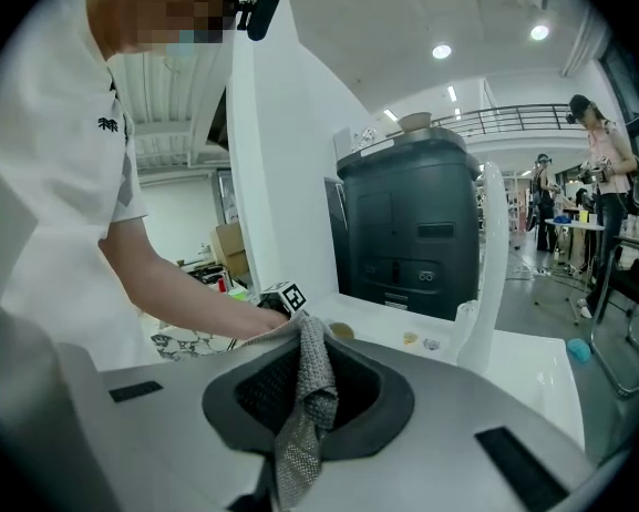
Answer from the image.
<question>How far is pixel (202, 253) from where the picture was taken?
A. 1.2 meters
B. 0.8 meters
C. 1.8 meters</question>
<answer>C. 1.8 meters</answer>
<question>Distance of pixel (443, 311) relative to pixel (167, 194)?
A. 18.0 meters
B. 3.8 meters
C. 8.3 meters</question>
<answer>B. 3.8 meters</answer>
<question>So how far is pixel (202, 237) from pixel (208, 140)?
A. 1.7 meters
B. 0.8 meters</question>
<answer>A. 1.7 meters</answer>
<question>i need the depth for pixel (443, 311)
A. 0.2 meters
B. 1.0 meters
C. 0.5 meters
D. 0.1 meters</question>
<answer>C. 0.5 meters</answer>
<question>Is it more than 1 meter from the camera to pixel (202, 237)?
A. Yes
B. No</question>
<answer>A. Yes</answer>
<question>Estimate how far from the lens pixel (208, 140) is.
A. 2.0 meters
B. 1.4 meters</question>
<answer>A. 2.0 meters</answer>
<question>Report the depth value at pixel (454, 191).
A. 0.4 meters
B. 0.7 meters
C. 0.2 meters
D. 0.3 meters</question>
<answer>A. 0.4 meters</answer>
